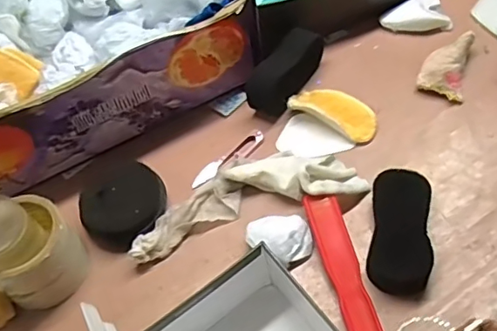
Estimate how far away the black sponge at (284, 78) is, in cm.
68.1
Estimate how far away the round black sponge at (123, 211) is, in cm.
60.0
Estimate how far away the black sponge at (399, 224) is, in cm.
56.2
